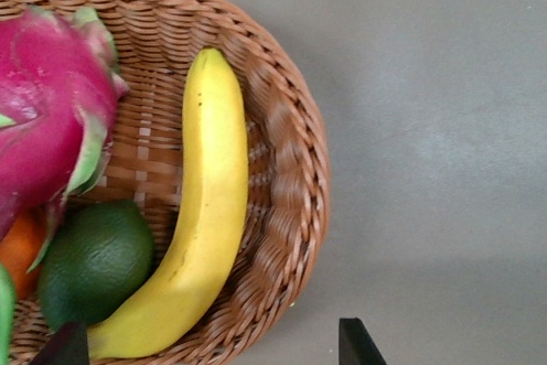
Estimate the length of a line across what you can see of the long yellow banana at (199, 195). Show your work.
Actual span ~ 16.4 cm
Endpoints: (137, 356), (240, 92)
Apparent span = sqrt((240 - 137)**2 + (356 - 92)**2) = 283 px
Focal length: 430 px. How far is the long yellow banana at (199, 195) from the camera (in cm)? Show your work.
Depth = focal length * actual span / apparent span = 430 * 16.4 / 283 = 24.9 cm
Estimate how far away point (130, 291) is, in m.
0.251
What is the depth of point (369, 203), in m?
0.299
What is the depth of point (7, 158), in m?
0.223
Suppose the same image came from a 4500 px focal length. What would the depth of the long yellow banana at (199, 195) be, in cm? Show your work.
Depth = focal length * actual span / apparent span = 4500 * 16.4 / 283 = 260.8 cm
